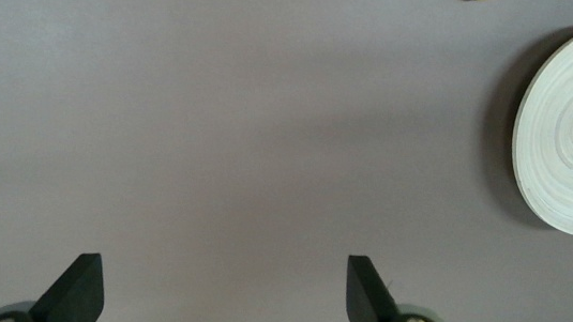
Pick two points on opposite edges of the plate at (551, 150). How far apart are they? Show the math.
True span ~ 23.1 cm
Edges: (551, 56), (551, 225)
Span in pixels = 225 - 56 = 169 px
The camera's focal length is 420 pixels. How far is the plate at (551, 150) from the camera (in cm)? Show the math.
Distance from the camera = focal length * true span / span in pixels = 420 * 23.1 / 169 = 57.4 cm
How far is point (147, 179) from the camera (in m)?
0.530
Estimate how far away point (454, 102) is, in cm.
56.0
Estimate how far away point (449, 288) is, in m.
0.618
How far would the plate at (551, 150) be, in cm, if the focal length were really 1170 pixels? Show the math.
Distance from the camera = focal length * true span / span in pixels = 1170 * 23.1 / 169 = 159.9 cm
